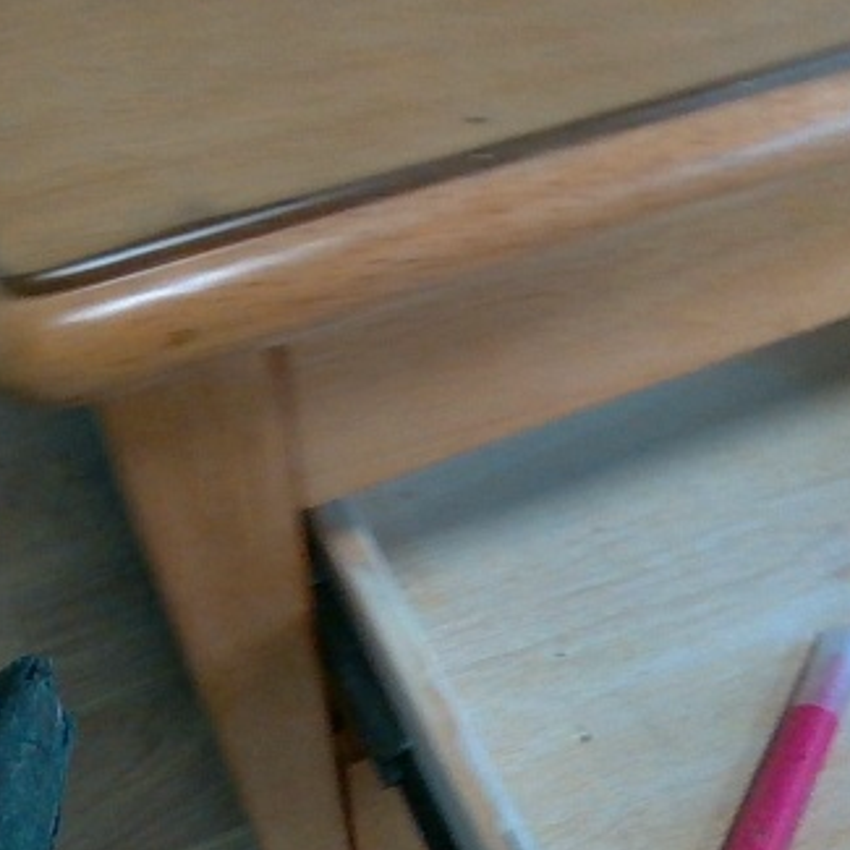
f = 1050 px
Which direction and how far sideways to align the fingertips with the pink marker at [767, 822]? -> 11 cm to the right
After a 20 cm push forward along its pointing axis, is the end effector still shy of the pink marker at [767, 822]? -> No
